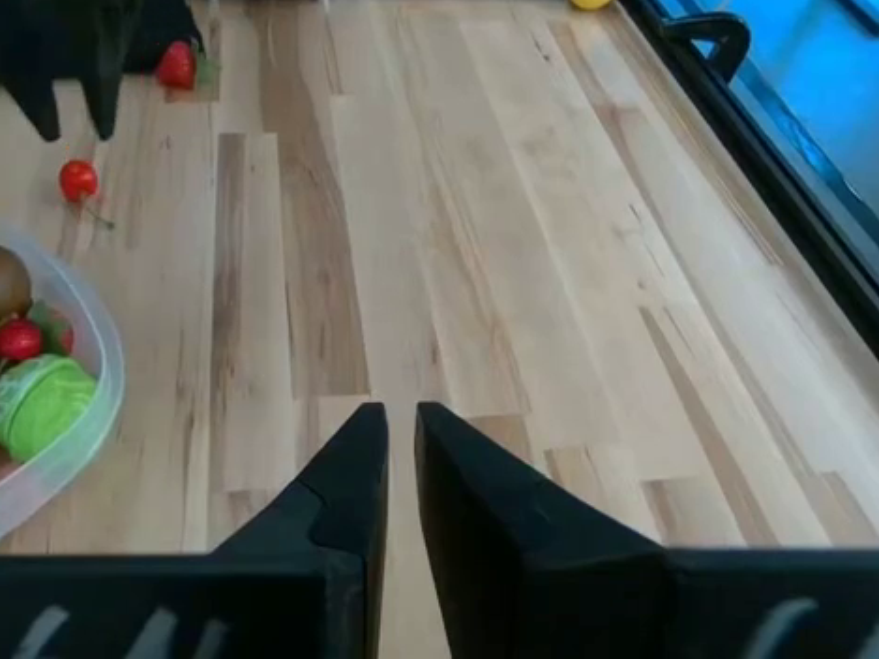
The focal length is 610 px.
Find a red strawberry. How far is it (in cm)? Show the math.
Position in the image: (177, 64)
Edges: (176, 42), (176, 88)
Size in the image = 88 − 42 = 46 px
Physical size ≈ 3.5 cm
Distance = focal length × physical size / size in the image = 610 × 3.5 / 46 = 46.4 cm
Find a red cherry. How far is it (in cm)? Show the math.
Position in the image: (77, 178)
Edges: (79, 160), (79, 206)
Size in the image = 206 − 160 = 46 px
Physical size ≈ 3.1 cm
Distance = focal length × physical size / size in the image = 610 × 3.1 / 46 = 41.1 cm
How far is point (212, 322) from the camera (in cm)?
35.9
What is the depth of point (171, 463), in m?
0.30
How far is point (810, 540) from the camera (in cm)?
30.4
